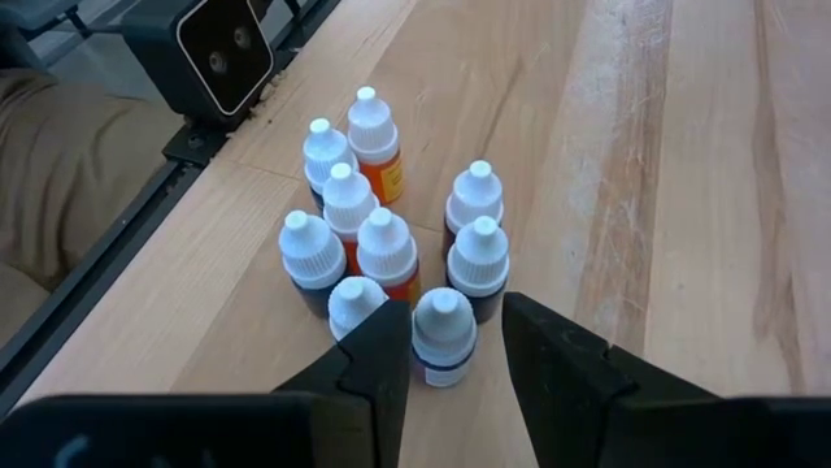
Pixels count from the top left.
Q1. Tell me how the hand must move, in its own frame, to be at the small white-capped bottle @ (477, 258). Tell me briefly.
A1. Go 0.005 m to the right, 0.011 m up and 0.007 m forward.

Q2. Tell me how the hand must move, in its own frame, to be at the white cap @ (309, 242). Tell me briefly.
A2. Go 0.040 m to the left, 0.014 m up and 0.011 m forward.

